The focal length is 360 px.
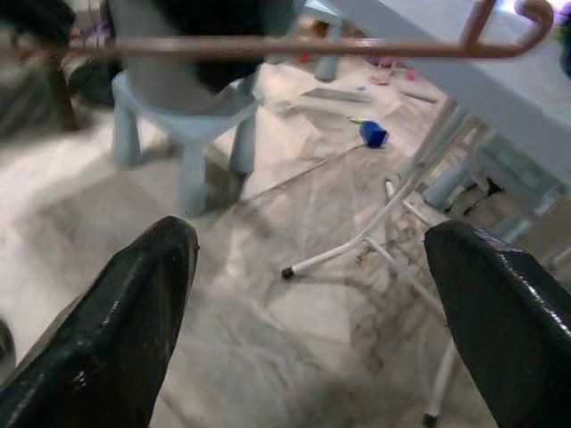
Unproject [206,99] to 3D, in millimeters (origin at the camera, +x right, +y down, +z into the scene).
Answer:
(-191, -264, 861)

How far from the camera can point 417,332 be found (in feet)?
3.270

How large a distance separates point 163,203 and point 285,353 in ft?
1.763

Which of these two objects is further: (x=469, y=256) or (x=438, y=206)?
(x=438, y=206)

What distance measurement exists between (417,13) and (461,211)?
3.480ft

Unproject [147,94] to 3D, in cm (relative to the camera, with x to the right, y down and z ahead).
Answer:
(-32.6, -27.2, 84.5)

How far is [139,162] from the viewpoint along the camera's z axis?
1106 mm

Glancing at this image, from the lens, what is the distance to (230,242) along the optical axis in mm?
1026

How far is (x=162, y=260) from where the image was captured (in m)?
0.075

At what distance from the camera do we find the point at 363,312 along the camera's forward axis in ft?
3.252

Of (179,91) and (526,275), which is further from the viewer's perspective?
(179,91)

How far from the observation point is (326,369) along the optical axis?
0.874 meters

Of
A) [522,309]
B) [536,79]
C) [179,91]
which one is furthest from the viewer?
[179,91]

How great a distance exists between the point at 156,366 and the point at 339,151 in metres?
1.376

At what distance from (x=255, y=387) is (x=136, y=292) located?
0.851 m

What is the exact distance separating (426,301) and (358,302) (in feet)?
0.719

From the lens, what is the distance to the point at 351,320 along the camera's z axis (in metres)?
0.967

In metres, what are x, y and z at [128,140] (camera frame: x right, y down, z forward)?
(-0.450, -0.199, 1.030)

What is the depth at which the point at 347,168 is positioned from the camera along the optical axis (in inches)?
53.19

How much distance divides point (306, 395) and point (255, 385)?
12.0 cm

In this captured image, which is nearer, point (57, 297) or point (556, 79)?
point (556, 79)

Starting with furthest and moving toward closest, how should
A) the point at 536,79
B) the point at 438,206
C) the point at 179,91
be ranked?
the point at 438,206, the point at 179,91, the point at 536,79

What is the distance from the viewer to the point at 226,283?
3.098 ft
